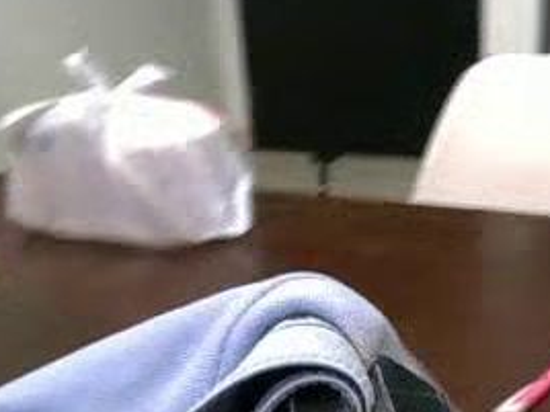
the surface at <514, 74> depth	124.8cm.
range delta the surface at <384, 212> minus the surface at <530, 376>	32.0cm.
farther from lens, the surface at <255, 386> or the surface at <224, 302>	The surface at <224, 302>.
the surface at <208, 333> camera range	12.0cm.
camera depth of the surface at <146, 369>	12.9cm.
